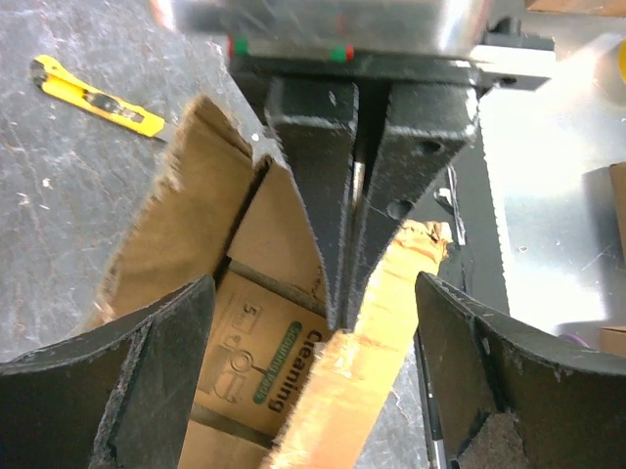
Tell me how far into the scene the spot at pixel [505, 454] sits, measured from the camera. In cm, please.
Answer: 7.9 cm
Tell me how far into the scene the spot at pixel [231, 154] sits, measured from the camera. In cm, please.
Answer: 18.0 cm
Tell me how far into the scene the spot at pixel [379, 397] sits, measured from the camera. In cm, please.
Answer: 20.0 cm
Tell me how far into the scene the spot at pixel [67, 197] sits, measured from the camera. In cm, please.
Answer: 36.3 cm
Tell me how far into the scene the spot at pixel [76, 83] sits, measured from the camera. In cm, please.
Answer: 36.5 cm
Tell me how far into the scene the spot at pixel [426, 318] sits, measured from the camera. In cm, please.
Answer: 13.5 cm
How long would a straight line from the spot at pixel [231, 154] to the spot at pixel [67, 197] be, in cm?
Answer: 27.1 cm
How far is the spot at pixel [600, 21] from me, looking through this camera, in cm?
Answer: 51.3 cm
